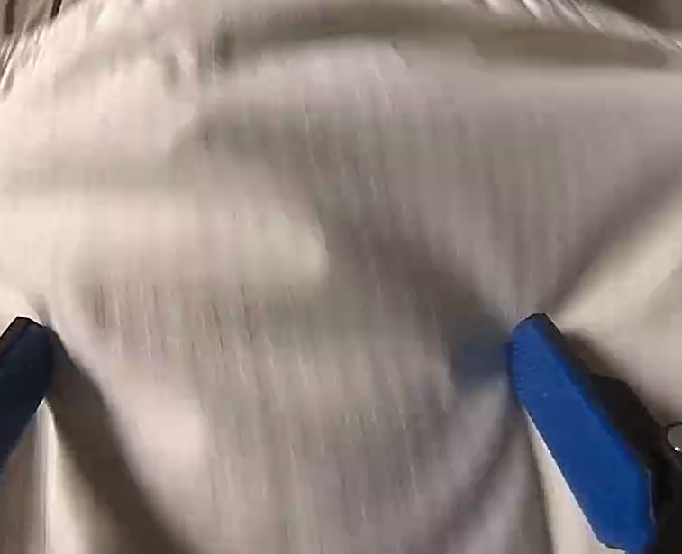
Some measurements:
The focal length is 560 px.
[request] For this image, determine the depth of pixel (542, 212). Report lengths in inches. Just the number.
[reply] 4.4
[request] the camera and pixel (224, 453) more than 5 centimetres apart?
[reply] yes
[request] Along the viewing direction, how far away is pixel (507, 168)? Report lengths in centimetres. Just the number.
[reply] 11.1
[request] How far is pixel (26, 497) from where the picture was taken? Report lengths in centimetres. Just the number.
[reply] 10.0
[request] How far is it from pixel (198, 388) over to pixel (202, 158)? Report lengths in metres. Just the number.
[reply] 0.044
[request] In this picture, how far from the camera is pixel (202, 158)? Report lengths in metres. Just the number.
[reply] 0.101
